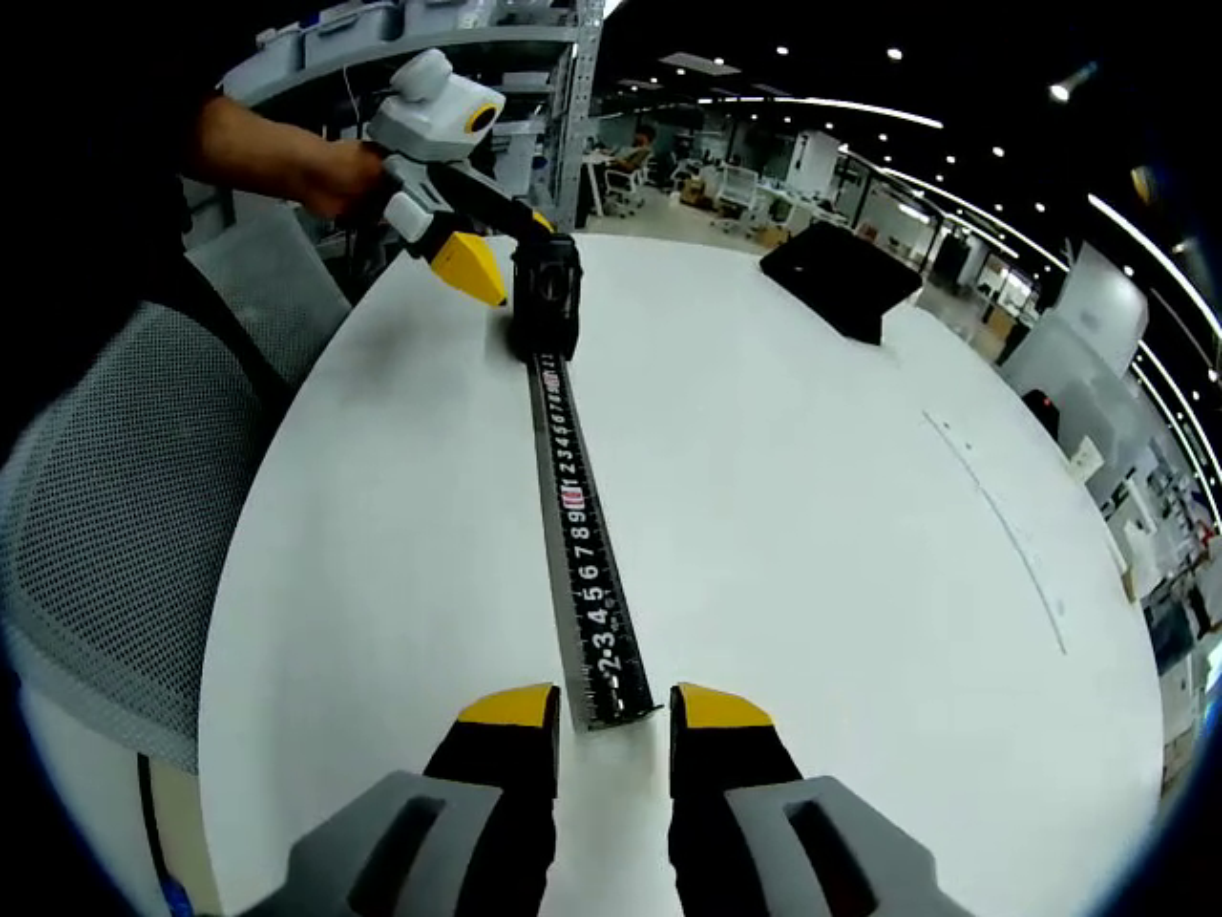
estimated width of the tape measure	0.027 meters
